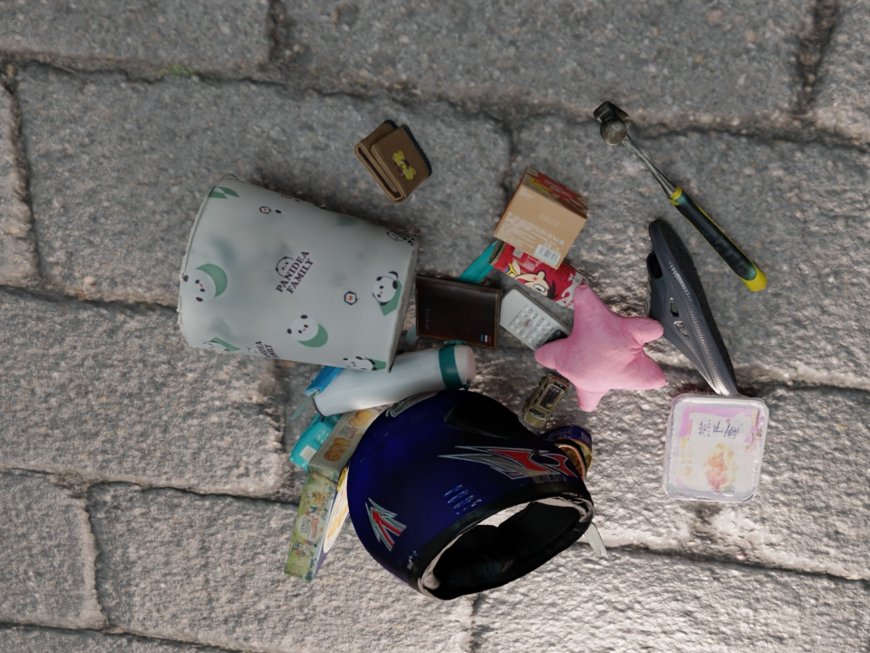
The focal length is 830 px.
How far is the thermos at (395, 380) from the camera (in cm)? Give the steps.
Opposite edges: (312, 398), (475, 361)
Physical size across the view ≈ 23.3 cm
Apparent size = √((475 - 312)² + (398 - 361)²) = 167 px
Depth = focal length × physical size / apparent size = 830 × 23.3 / 167 = 115.8 cm
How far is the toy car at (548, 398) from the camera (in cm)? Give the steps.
Opposite edges: (559, 375), (528, 427)
Physical size across the view ≈ 8.8 cm
Apparent size = √((559 - 528)² + (427 - 375)²) = 61 px
Depth = focal length × physical size / apparent size = 830 × 8.8 / 61 = 119.7 cm
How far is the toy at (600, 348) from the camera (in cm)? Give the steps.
Opposite edges: (574, 320), (666, 382)
Physical size across the view ≈ 15.1 cm
Apparent size = √((666 - 574)² + (382 - 320)²) = 111 px
Depth = focal length × physical size / apparent size = 830 × 15.1 / 111 = 112.9 cm
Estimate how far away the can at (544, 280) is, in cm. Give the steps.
Opposite edges: (496, 249), (575, 290)
Physical size across the view ≈ 11.9 cm
Apparent size = √((575 - 496)² + (290 - 249)²) = 89 px
Depth = focal length × physical size / apparent size = 830 × 11.9 / 89 = 111.0 cm
